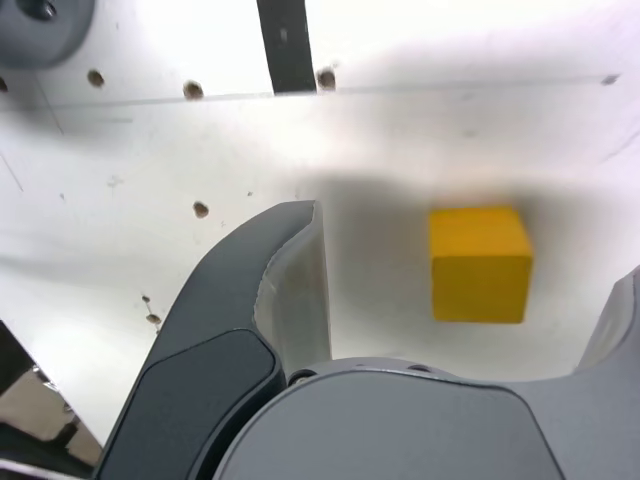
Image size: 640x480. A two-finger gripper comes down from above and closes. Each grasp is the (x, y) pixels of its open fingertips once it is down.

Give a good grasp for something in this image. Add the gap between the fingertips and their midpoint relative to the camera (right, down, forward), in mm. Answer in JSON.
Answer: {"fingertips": [[406, 253], [540, 249]], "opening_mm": 63, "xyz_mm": [77, 6, 194]}

